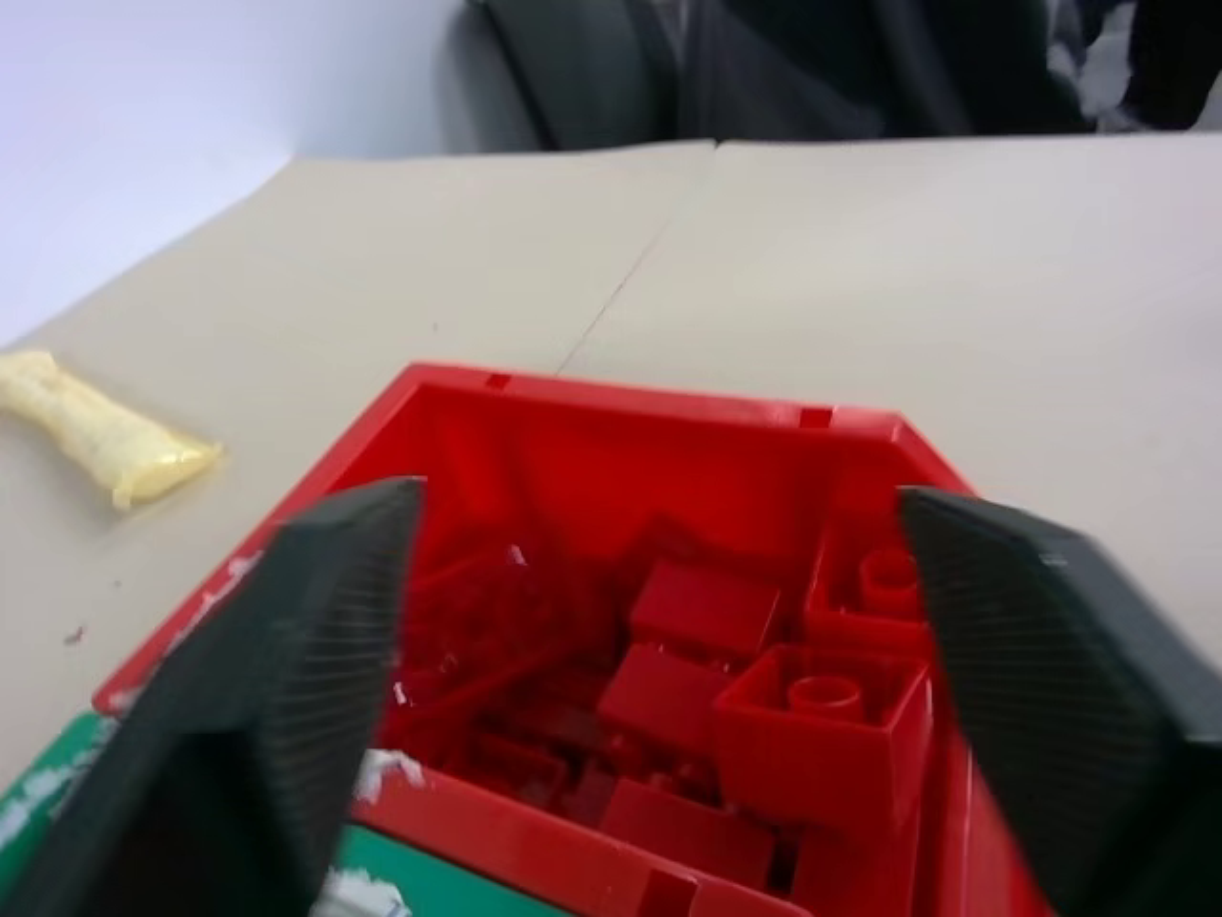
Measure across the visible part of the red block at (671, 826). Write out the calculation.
Physical size ≈ 3.8 cm
Edges: (609, 804), (771, 862)
Size in pixels = √((771 - 609)² + (862 - 804)²) = 172 px
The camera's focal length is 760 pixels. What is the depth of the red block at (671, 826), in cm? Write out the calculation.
Distance = focal length × physical size / size in pixels = 760 × 3.8 / 172 = 16.8 cm
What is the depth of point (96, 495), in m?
0.351
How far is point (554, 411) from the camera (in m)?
0.207
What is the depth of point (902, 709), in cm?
14.1
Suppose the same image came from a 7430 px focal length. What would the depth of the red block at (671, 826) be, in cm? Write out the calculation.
Distance = focal length × physical size / size in pixels = 7430 × 3.8 / 172 = 164.2 cm
